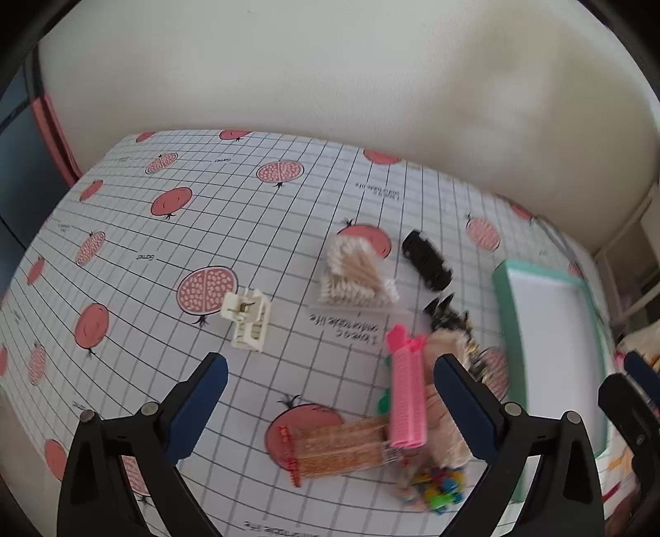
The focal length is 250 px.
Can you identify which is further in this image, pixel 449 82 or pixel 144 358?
pixel 449 82

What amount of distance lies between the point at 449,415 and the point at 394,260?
184 millimetres

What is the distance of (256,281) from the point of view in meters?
0.263

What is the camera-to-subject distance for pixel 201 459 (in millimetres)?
167

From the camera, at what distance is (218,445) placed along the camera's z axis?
0.177 m

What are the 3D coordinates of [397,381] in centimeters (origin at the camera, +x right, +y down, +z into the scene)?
(5.4, 7.6, 18.4)

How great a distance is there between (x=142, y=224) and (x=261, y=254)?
0.207m

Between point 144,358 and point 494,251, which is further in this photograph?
point 494,251

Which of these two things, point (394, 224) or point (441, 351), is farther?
point (394, 224)

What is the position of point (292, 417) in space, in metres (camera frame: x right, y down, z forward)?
(-0.032, 0.116, 0.198)

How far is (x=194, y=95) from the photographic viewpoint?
0.424 metres

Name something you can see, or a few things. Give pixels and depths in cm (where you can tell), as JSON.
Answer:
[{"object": "empty teal-rimmed tray", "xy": [548, 331]}, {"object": "pink roller", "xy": [408, 402], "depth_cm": 16.6}, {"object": "black hair clip", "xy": [427, 261], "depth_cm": 26.6}]

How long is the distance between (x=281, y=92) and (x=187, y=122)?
29.4 cm

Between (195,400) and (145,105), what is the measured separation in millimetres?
829

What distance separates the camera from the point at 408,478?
0.162 metres

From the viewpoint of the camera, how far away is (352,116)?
41.8cm

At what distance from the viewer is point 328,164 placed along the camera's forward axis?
377 mm

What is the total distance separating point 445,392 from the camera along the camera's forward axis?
96 mm
